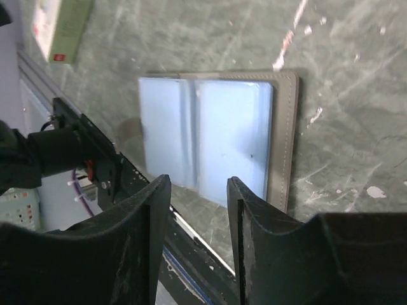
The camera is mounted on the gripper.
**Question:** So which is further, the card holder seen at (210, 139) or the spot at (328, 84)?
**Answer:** card holder seen at (210, 139)

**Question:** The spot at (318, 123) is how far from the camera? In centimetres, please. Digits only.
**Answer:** 14.6

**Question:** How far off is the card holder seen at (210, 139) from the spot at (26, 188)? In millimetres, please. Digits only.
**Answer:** 262

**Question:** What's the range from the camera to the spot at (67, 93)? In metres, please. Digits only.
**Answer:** 0.385

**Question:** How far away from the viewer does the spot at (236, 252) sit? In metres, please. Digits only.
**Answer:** 0.103

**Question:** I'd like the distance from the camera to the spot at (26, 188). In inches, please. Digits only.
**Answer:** 12.1

